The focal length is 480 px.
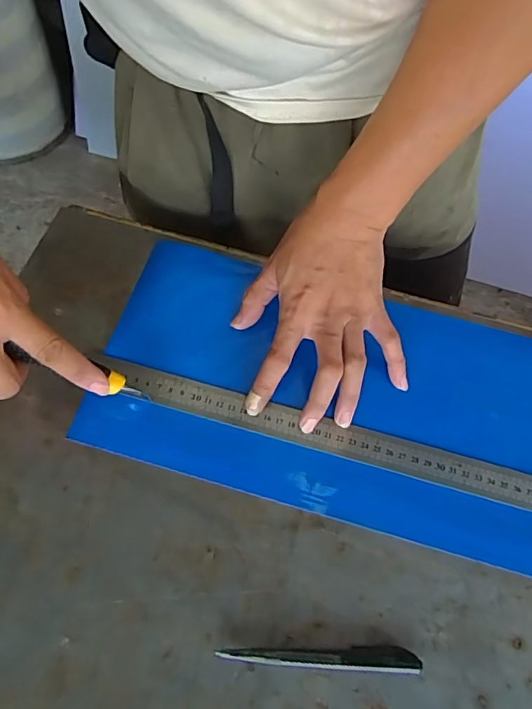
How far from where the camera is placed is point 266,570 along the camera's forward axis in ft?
1.117

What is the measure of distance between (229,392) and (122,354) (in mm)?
97

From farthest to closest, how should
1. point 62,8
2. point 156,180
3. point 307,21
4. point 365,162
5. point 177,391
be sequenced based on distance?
point 62,8
point 156,180
point 177,391
point 365,162
point 307,21

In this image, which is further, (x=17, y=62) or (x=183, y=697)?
(x=17, y=62)

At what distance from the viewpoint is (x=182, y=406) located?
390 mm

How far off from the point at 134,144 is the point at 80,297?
150 millimetres

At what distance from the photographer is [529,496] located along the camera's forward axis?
14.60 inches

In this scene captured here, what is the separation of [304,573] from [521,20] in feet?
1.203

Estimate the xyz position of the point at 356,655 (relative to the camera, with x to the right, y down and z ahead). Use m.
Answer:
(0.060, 0.199, 0.319)

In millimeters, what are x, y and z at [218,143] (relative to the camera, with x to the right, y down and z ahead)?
(-40, -180, 412)

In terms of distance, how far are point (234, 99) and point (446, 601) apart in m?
0.412

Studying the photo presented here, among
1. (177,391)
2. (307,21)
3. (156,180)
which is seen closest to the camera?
(307,21)

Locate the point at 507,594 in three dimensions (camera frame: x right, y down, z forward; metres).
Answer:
(0.171, 0.170, 0.341)

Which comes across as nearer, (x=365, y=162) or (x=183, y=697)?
(x=183, y=697)

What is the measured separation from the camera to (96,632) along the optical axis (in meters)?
0.318

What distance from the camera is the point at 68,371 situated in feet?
1.066

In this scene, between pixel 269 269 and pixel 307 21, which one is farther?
pixel 269 269

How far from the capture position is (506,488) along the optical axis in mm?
372

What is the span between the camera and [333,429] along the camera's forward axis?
0.385 m

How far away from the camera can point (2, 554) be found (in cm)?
33.5

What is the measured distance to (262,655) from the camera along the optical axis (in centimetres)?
31.0

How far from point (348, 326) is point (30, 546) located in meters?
0.280

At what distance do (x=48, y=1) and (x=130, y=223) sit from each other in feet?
4.212
